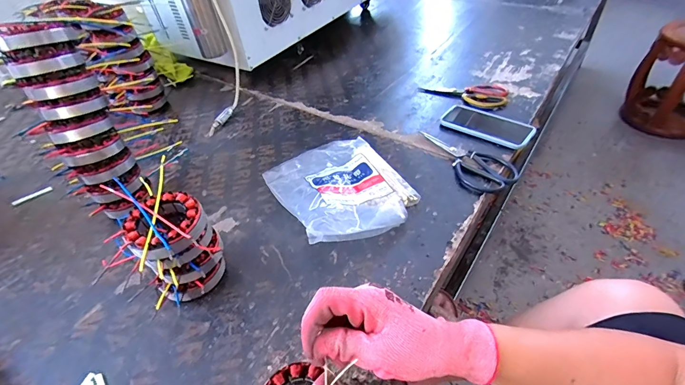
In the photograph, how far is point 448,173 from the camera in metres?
0.594

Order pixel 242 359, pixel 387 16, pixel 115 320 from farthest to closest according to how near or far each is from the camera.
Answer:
pixel 387 16 → pixel 115 320 → pixel 242 359

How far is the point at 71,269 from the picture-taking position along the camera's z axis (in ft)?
1.701

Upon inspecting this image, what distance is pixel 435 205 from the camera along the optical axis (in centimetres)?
54.5

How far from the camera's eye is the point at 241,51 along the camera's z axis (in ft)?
2.731

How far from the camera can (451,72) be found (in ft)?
2.896

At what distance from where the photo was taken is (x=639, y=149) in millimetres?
1359

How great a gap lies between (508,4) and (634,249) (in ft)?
2.924

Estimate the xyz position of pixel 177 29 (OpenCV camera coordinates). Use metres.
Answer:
(-0.440, -0.433, 0.919)

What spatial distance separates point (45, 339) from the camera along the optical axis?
0.434 m

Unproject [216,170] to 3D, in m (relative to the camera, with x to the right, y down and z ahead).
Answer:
(-0.241, -0.041, 0.661)

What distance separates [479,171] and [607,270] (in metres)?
0.769

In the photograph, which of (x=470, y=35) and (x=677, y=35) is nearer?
(x=470, y=35)

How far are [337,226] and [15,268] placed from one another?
0.496 m

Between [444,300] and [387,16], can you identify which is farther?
[387,16]

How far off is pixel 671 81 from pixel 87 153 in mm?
1945

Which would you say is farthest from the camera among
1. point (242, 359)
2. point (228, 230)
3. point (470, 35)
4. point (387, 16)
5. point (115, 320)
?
point (387, 16)

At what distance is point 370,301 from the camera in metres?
0.266

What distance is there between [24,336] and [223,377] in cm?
27.6

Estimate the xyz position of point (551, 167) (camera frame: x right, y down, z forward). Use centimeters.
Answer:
(80.9, -9.7, 133.8)

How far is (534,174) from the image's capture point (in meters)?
1.318

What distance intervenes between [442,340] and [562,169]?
1.323m

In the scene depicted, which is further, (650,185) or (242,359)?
(650,185)
